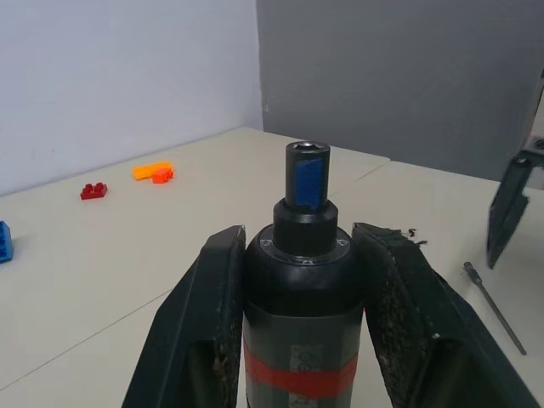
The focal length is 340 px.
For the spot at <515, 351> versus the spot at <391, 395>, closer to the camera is the spot at <391, 395>.
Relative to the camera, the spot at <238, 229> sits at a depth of 9.0 cm.
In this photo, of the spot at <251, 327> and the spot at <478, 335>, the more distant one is the spot at <251, 327>.
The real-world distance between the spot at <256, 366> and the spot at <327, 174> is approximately 5.5 cm.
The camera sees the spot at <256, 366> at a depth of 9.0 cm.
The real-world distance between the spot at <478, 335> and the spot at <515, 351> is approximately 22.3 cm.
